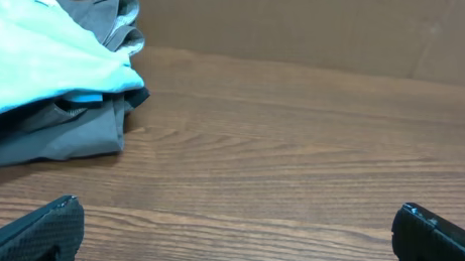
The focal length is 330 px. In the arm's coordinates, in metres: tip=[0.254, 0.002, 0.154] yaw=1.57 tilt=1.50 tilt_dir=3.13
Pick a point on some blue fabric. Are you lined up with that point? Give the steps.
Blue fabric: pixel (8, 54)
Going straight down, the gripper lands: below the picture
Gap right in the picture ≈ -0.192 m
Gap up in the picture ≈ 0.195 m
Picture right, in the arm's axes = (cos(yaw), sin(yaw)) = (cos(1.57), sin(1.57)) = (0.001, 1.000)
Picture up, in the arm's axes = (-sin(yaw), cos(yaw)) = (-1.000, 0.001)
Move = gap right × picture right + gap up × picture up = -0.192 × (0.001, 1.000) + 0.195 × (-1.000, 0.001) = (-0.195, -0.192) m
Goal = tip + move = (0.254, 0.002) + (-0.195, -0.192) = (0.059, -0.190) m
Length of the move = √((-0.195)² + (-0.192)²) = 0.274 m
Lined up (within 0.02 m)? 0.274 ≥ 0.02, so no
